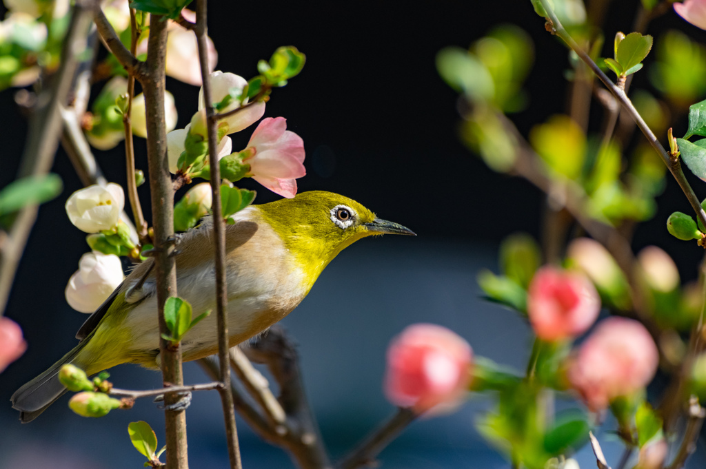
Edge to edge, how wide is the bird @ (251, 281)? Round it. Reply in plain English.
The true width of the bird @ (251, 281) is 0.04 m.
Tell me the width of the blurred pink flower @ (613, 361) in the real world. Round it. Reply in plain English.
Side to side, the width of the blurred pink flower @ (613, 361) is about 0.02 m.
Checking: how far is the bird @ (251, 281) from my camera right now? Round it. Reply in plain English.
In this image, the depth of the bird @ (251, 281) is roughly 0.27 m.
